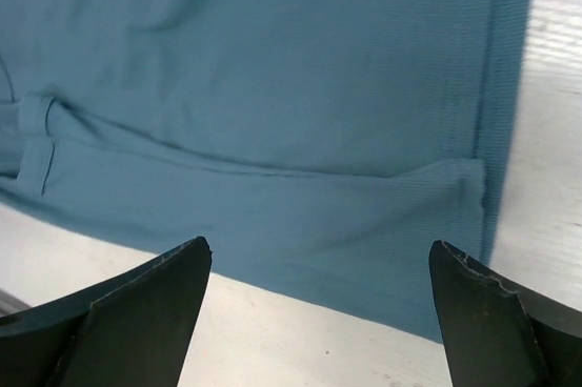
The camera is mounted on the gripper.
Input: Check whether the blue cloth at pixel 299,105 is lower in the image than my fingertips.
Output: No.
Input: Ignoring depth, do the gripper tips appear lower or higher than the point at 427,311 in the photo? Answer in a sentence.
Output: In the photo, the gripper tips appear higher than the point at 427,311.
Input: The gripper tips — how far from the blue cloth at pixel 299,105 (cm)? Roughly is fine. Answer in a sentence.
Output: The straight-line distance between the gripper tips and the blue cloth at pixel 299,105 is 11 centimeters.
